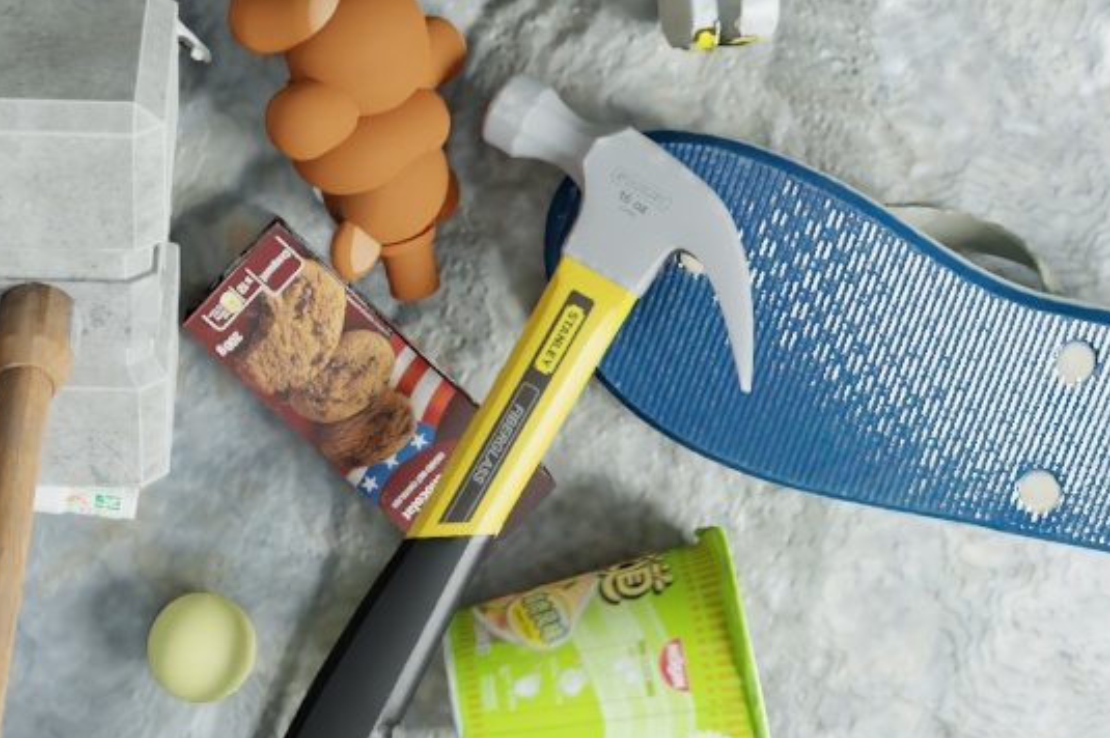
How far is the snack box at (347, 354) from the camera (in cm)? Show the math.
Opposite edges: (227, 269), (442, 470)
True span ≈ 11.0 cm
Apparent span = sqrt((442 - 227)^2 + (470 - 269)^2) = 294 px
Focal length ≈ 1900 px
Distance = focal length * true span / apparent span = 1900 * 11.0 / 294 = 71.1 cm
